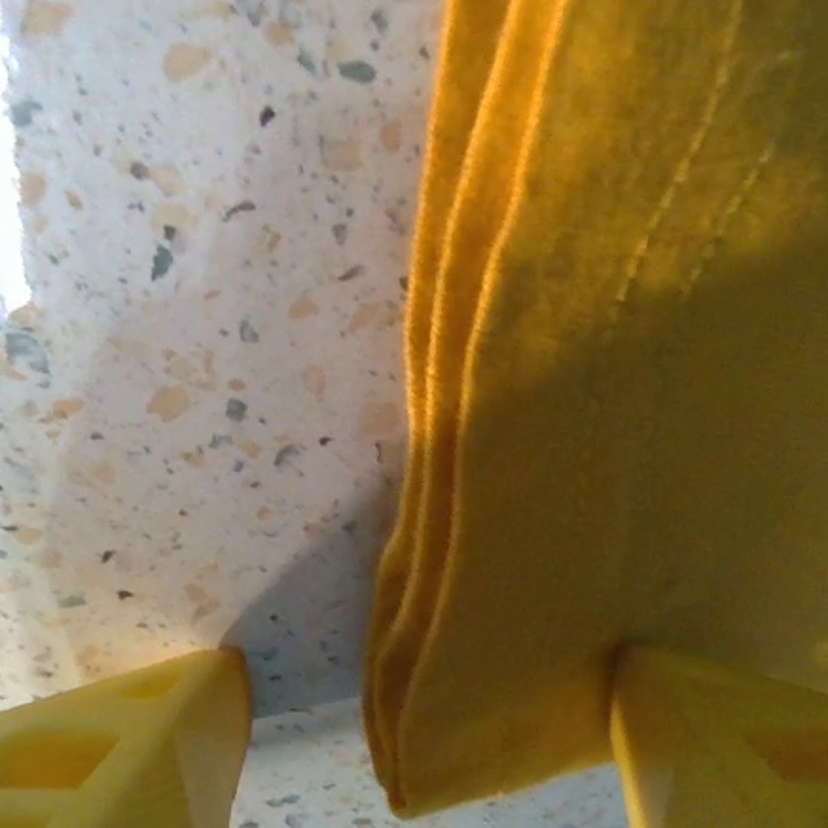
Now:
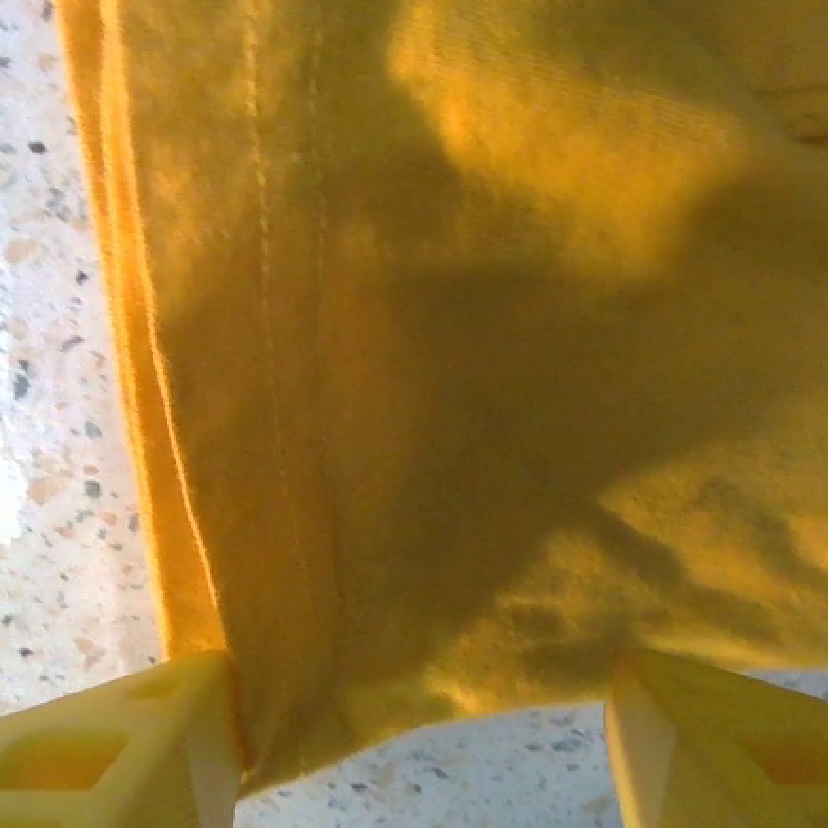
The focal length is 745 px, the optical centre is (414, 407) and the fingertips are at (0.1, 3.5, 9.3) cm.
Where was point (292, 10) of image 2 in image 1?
out of view
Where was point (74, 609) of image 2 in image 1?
[190, 551]
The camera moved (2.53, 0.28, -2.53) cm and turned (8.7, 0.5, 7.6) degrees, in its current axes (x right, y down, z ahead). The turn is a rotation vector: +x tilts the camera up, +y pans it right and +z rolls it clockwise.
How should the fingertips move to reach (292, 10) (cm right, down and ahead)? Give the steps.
Same point in image 1: out of view, so can't triangulate
Depth by eye ≈ 8.0 cm
Right of the camera = (x - centre x) · depth / focal length = (292 - 414) · 8.0 / 745 = -1.3 cm
Down from the camera = (y - centre y) · depth / focal length = (10 - 407) · 8.0 / 745 = -4.3 cm
Offset = (right, down, depth) - fingertips = (-1.3, -4.3, 8.0) - (0.1, 3.5, 9.3) = (-1.4, -7.8, -1.3) cm
Between the fingers? no
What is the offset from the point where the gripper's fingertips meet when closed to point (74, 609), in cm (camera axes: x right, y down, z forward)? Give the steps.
Same point in image 1: (190, 551)
Lens distortion: small
Without the rotation = (190, 551) rotated by (-8.7, -0.5, -7.6) degrees = (202, 704)
Shift in x = 202 - 74 = 128 px
Pixels from centre = 202 - 414 = -212 px
Depth = (focal length · move right - pixels from centre · move ahead) / shift = (745 · 2.53 - (-212) · (-2.53)) / 128 = (1884.85 - 536.36) / 128 = 1348.49 / 128 = 10.5 cm
Right of the camera = (x - centre x) · depth / focal length = (74 - 414) · 10.5 / 745 = -4.8 cm
Down from the camera = (y - centre y) · depth / focal length = (609 - 407) · 10.5 / 745 = 2.8 cm
Offset = (right, down, depth) - fingertips = (-4.8, 2.8, 10.5) - (0.1, 3.5, 9.3) = (-4.9, -0.7, 1.2) cm
Between the fingers? maybe
